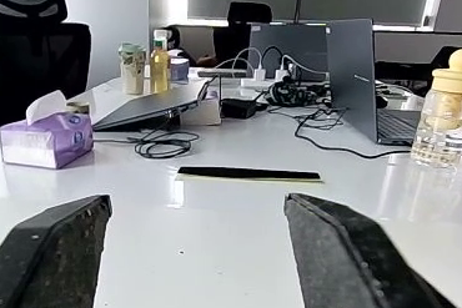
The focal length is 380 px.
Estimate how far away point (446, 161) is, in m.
0.625
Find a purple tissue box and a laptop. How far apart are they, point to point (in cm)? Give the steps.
Purple tissue box: at (56, 140), depth ≈ 58.1 cm
Laptop: at (358, 77), depth ≈ 78.1 cm
Gap across the image ≈ 57.3 cm
Depth gap = 78.1 − 58.1 = 20.0 cm
Total distance = √(gap across the image² + depth gap²) = √(57.3² + 20.0²) = 60.7 cm
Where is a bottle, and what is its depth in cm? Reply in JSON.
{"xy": [453, 102], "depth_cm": 59.8}
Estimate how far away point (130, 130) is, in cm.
79.3
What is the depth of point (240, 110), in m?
0.928
